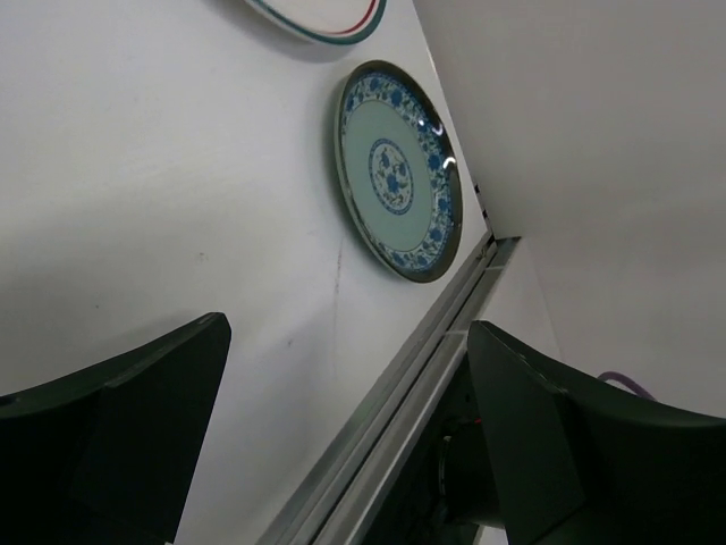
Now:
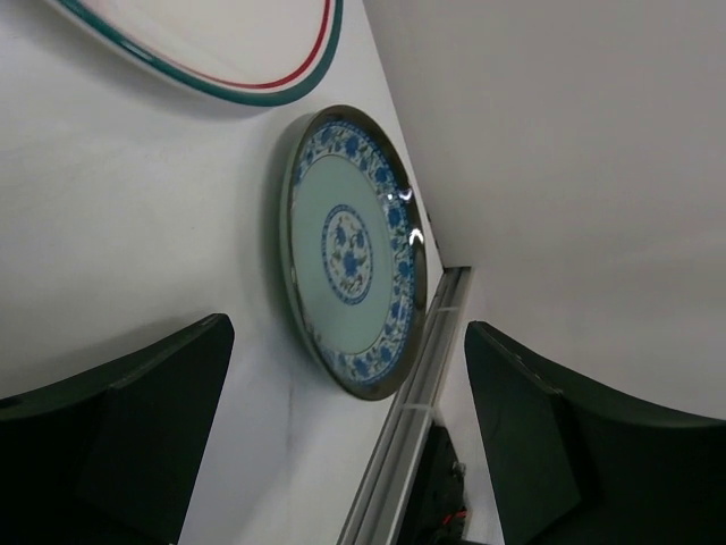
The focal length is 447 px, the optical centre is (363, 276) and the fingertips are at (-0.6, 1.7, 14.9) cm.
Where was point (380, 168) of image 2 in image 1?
[421, 121]
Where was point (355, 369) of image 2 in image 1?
[393, 258]
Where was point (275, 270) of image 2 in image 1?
[332, 168]
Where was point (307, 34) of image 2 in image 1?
[360, 9]
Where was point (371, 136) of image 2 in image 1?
[412, 92]
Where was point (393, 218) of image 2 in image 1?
[433, 163]
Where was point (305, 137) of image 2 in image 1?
[354, 77]
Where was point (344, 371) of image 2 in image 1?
[383, 252]
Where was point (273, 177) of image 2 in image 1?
[330, 106]
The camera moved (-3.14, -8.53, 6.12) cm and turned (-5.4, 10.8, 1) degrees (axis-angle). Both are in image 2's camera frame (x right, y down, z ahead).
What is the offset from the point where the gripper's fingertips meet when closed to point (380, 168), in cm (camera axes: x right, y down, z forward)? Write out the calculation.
In image 1: (421, 121)
Lens distortion: small
With the camera's turn undone = (421, 121) rotated by (5.4, -10.8, -1) degrees = (334, 73)
Disparity in y = 73 − 168 = -95 px
Pixels from centre = 73 − 276 = -203 px
Depth = (focal length × move down − pixels from centre × move ahead) ÷ disparity = (447 × (-8.53) − (-203) × 6.12) ÷ (-95) = (-3812.91 − (-1242.36)) ÷ (-95) = -2570.55 ÷ (-95) = 27.1 cm
Right of the camera = (x − centre x) × depth ÷ focal length = (380 − 363) × 27.1 ÷ 447 = 1.0 cm
Down from the camera = (y − centre y) × depth ÷ focal length = (168 − 276) × 27.1 ÷ 447 = -6.5 cm
From the fingertips = (right, down, depth) − fingertips = (1.0, -6.5, 27.1) − (-0.6, 1.7, 14.9) = (1.6, -8.2, 12.2) cm
Would the fingertips close on that exact spot? no
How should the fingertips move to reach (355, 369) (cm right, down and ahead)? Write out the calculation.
In image 1: (393, 258)
Lens distortion: small
With the camera's turn undone = (393, 258) rotated by (5.4, -10.8, -1) degrees = (308, 215)
Disparity in y = 215 − 369 = -154 px
Pixels from centre = 215 − 276 = -61 px
Depth = (focal length × move down − pixels from centre × move ahead) ÷ disparity = (447 × (-8.53) − (-61) × 6.12) ÷ (-154) = (-3812.91 − (-373.32)) ÷ (-154) = -3439.59 ÷ (-154) = 22.3 cm
Right of the camera = (x − centre x) × depth ÷ focal length = (355 − 363) × 22.3 ÷ 447 = -0.4 cm
Down from the camera = (y − centre y) × depth ÷ focal length = (369 − 276) × 22.3 ÷ 447 = 4.6 cm
From the fingertips = (right, down, depth) − fingertips = (-0.4, 4.6, 22.3) − (-0.6, 1.7, 14.9) = (0.2, 2.9, 7.4) cm
Would the fingertips close on that exact spot? no
